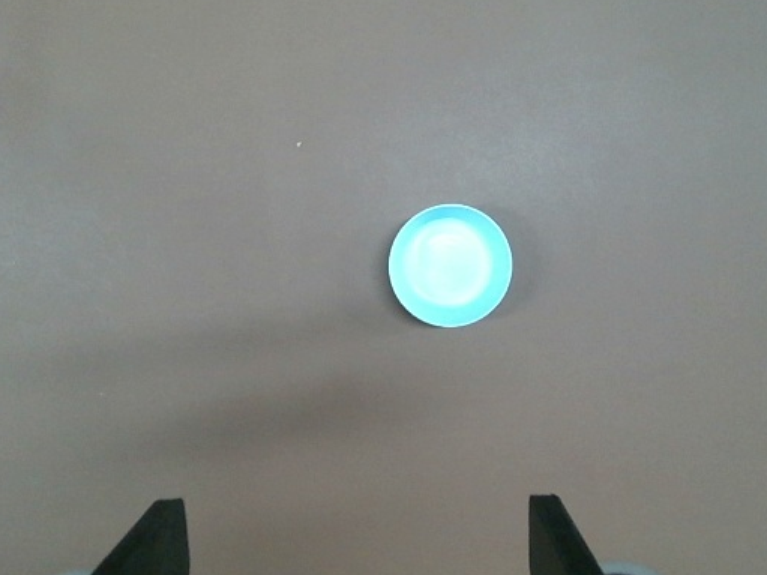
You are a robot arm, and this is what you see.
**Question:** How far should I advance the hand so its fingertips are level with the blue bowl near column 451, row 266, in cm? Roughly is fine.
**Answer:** 43 centimeters

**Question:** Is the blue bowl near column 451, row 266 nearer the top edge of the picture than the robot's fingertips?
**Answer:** yes

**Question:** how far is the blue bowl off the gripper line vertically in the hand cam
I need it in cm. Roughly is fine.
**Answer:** 4 centimeters up

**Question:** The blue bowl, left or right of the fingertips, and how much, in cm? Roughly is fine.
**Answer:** 7 centimeters right

